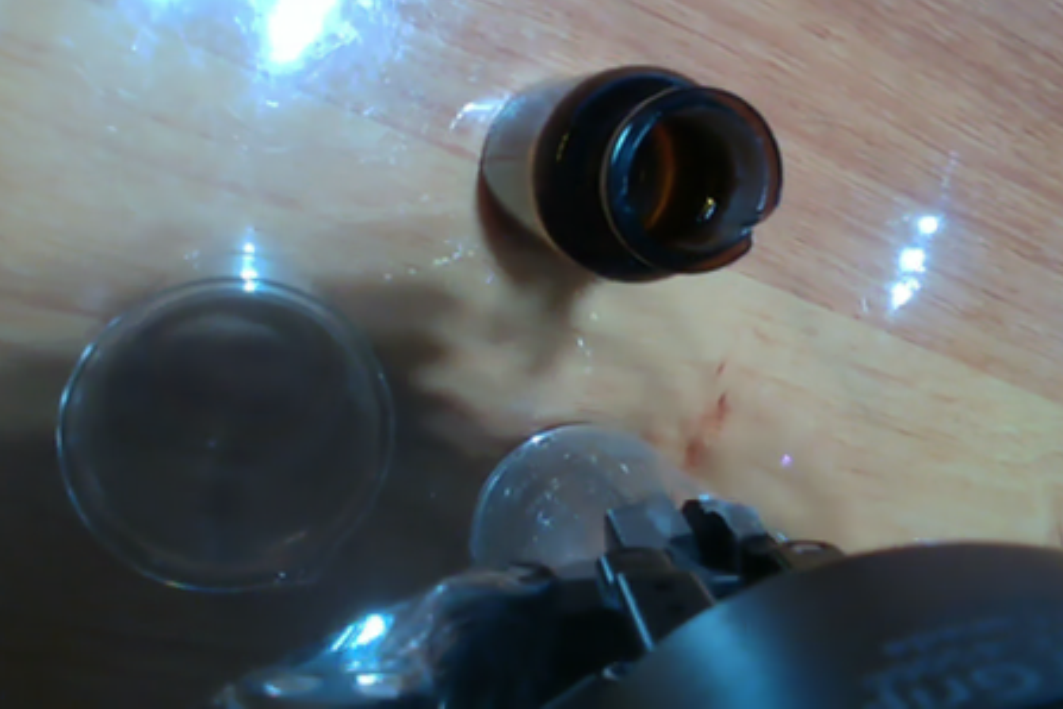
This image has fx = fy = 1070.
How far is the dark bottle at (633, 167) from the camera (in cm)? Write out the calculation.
Physical size ≈ 5.2 cm
Endpoints: (595, 273), (668, 71)
Size in the image = √((668 − 595)² + (273 − 71)²) = 215 px
Distance = focal length × physical size ÷ size in the image = 1070 × 5.2 ÷ 215 = 25.9 cm
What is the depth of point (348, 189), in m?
0.33
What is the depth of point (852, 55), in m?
0.36
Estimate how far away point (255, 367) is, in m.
0.33
